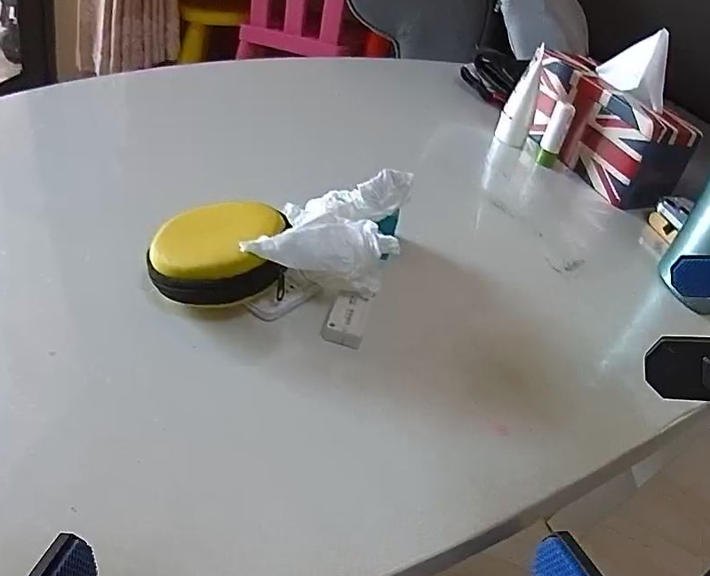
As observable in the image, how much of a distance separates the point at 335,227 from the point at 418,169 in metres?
0.20

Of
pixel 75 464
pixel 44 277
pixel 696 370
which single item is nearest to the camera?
pixel 696 370

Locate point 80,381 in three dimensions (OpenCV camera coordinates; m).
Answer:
(-0.130, 0.040, 0.234)

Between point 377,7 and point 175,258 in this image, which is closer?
point 175,258

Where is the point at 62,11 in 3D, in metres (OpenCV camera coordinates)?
(-0.781, -0.824, 1.243)

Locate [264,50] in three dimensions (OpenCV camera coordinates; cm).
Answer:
(-21.3, -60.9, 127.8)

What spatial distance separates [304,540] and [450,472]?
0.249ft

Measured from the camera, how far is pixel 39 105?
0.45m

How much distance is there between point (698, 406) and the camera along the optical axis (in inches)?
12.08

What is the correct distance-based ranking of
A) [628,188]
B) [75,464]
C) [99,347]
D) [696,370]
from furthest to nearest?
[628,188]
[99,347]
[75,464]
[696,370]

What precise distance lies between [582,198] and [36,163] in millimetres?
468

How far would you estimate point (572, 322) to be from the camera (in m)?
0.34

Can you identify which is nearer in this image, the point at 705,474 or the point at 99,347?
the point at 99,347

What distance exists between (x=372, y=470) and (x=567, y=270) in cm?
23.2

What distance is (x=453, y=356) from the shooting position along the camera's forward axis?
292 mm

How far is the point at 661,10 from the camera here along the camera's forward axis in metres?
0.96

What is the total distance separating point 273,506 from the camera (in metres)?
0.21

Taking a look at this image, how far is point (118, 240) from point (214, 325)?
96 mm

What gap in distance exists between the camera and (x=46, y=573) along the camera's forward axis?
0.08m

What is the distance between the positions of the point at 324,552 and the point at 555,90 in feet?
1.61

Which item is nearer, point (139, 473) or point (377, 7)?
point (139, 473)

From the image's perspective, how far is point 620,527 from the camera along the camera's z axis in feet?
2.40

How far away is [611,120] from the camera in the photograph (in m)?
0.46
